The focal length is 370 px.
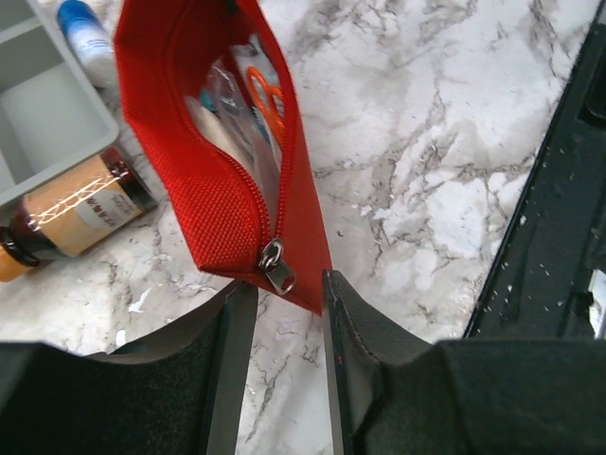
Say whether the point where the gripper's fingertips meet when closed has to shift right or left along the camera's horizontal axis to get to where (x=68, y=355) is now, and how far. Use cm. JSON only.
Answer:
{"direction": "left", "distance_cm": 1.6}

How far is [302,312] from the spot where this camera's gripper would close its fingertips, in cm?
7.5

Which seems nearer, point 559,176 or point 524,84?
point 559,176

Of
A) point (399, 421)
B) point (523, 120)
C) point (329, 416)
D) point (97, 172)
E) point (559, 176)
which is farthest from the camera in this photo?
point (523, 120)

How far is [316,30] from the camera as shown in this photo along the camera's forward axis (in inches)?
12.56

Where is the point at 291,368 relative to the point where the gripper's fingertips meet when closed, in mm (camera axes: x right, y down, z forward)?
(-1, 57, 56)

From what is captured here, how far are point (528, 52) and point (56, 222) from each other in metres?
0.359

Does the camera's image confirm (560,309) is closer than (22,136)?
Yes

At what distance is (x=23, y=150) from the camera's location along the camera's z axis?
0.279 meters

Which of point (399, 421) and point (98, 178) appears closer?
point (399, 421)

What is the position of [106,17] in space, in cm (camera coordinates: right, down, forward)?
(-18.8, -20.2, 34.5)

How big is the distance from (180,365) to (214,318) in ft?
0.105

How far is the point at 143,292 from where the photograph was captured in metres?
0.229

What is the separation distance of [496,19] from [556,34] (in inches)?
1.90

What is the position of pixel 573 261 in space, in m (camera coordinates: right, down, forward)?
(0.161, 0.017, 0.222)

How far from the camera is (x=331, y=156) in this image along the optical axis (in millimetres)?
263

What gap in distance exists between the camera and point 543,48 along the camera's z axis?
0.969 feet

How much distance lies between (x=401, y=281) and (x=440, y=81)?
0.545 feet

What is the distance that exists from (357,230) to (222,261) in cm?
13.9

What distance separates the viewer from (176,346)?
0.243 ft

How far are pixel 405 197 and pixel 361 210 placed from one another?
0.103ft

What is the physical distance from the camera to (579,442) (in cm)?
2.8

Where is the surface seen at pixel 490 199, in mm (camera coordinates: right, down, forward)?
(121, -22, 242)

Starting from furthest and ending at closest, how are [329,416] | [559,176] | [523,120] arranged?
[523,120], [559,176], [329,416]

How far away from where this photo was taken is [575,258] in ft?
0.729

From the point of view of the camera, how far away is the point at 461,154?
258 millimetres

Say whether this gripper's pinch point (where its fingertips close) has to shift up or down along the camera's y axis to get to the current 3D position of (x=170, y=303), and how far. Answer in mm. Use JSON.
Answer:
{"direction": "down", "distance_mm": 25}
